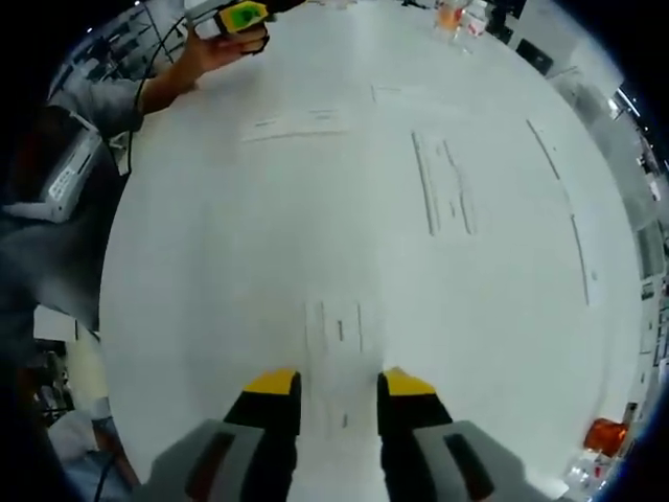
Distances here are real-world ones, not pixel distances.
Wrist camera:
* **Distance (the spot at [206, 374], the spot at [504, 209]):** 27.2 centimetres.
* **the spot at [283, 127] distance from the spot at [346, 352]:** 19.1 centimetres.
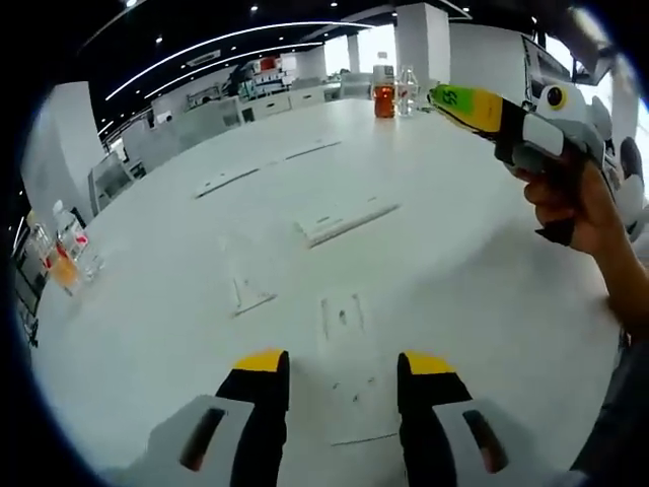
* **Distance (the spot at [411, 122], the spot at [332, 296]):** 56.6 centimetres.
* **the spot at [273, 112] distance from the spot at [248, 261]:** 223.5 centimetres.
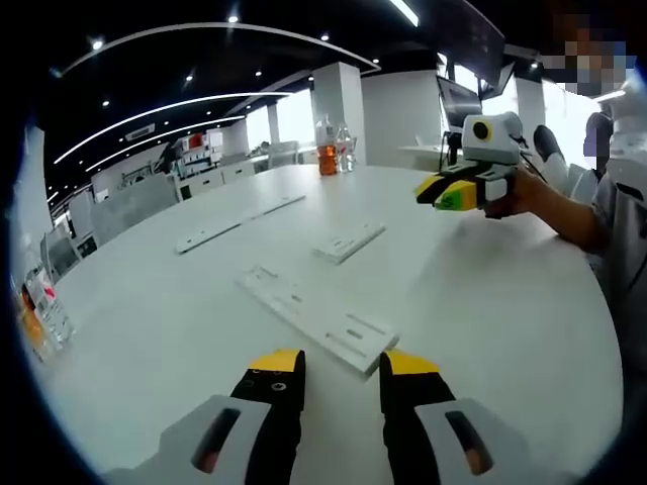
* **Distance (the spot at [254, 225], the spot at [379, 172]):** 49.3 centimetres.
* **the spot at [436, 356] distance from the spot at [257, 300]:** 15.1 centimetres.
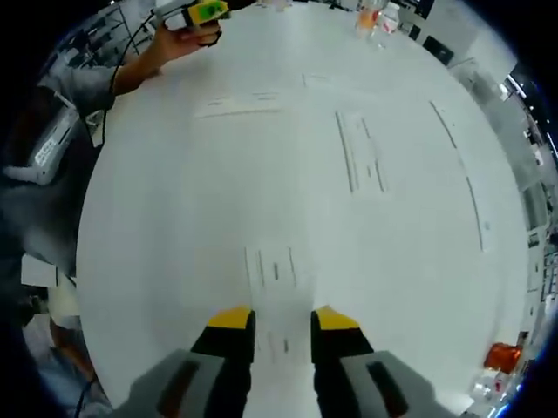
* **Distance (the spot at [315, 97], the spot at [180, 81]):** 20.7 centimetres.
* **the spot at [320, 149] distance from the spot at [214, 246]:** 12.5 centimetres.
